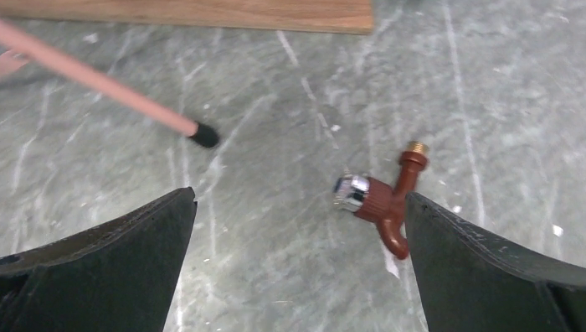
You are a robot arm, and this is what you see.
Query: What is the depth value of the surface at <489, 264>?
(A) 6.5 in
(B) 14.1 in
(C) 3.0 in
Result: C
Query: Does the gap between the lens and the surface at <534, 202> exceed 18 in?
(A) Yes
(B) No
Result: B
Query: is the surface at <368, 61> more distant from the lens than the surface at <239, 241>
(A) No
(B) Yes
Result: B
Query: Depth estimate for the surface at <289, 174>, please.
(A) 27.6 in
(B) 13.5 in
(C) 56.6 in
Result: B
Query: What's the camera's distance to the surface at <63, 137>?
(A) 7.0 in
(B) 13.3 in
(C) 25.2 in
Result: B
